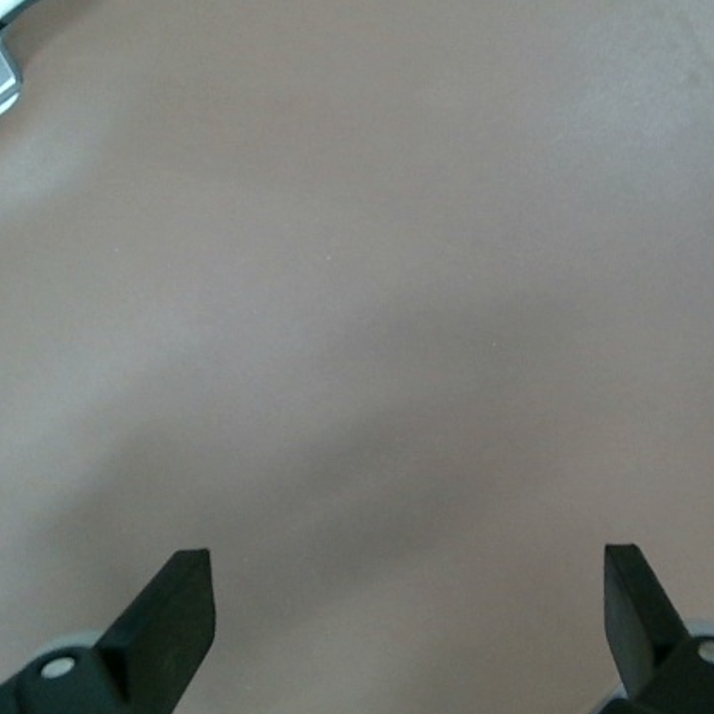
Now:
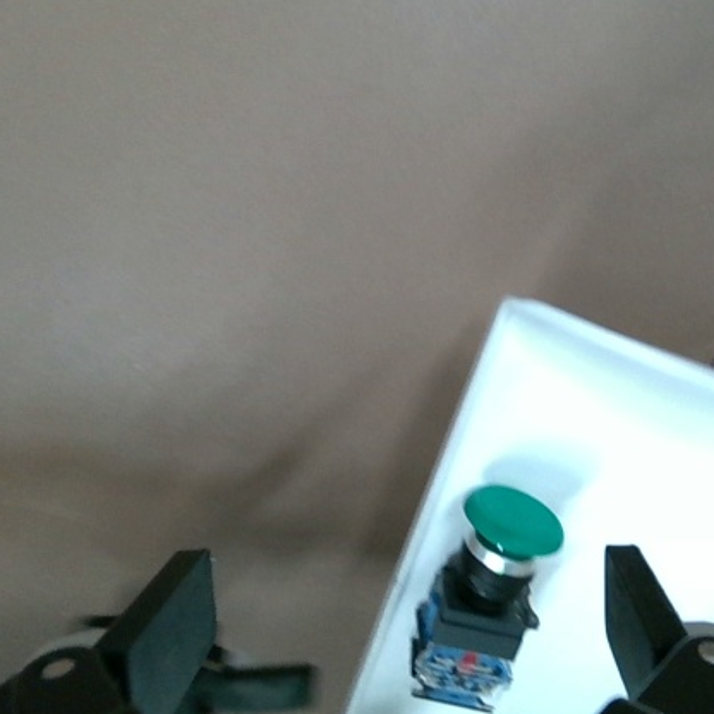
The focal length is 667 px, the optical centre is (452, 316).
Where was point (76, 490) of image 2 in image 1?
hidden
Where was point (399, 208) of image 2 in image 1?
[433, 527]
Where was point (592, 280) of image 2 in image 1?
[543, 611]
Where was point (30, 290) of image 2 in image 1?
[202, 496]
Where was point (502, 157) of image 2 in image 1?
[506, 519]
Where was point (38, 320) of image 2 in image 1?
[201, 513]
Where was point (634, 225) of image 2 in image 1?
[581, 588]
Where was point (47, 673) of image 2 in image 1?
on the gripper
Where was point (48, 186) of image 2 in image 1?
[234, 444]
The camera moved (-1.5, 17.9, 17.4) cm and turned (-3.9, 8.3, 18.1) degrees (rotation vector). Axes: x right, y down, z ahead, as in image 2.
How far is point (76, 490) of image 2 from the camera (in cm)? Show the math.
Same point in image 1: hidden, so can't triangulate
Depth ~ 33.2 cm
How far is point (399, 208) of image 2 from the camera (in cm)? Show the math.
Same point in image 1: (433, 527)
Lens distortion: small
With the camera's turn undone = (433, 527) rotated by (3.9, -8.3, -18.1) degrees = (397, 491)
Shift in y = 491 - 208 = 283 px
Pixels from centre = 491 - 316 = 175 px
Depth = (focal length * move down - pixels from centre * move ahead) / shift = (667 * 17.9 - 175 * 17.4) / 283 = (11939.3 - 3045) / 283 = 8894.3 / 283 = 31.4 cm
